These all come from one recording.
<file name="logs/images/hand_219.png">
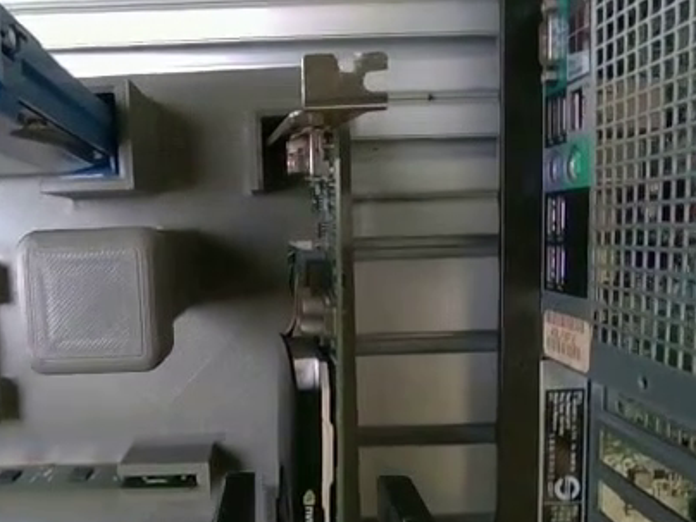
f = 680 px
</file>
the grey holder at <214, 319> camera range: 27 centimeters
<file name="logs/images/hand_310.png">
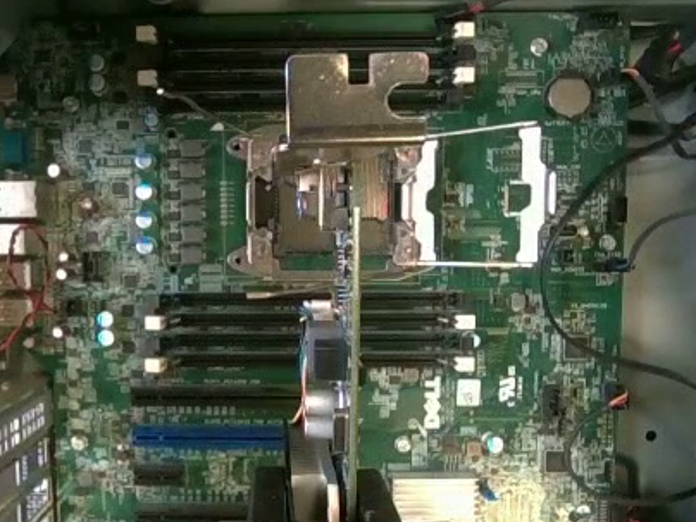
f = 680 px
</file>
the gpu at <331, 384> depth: 15 centimeters
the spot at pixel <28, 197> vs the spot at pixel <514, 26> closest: The spot at pixel <28, 197>
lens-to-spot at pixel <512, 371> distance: 34 centimeters
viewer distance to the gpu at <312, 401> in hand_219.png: 20 centimeters
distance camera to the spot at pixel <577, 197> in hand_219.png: 24 centimeters
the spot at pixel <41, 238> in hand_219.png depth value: 13 centimeters
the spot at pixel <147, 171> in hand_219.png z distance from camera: 24 centimeters
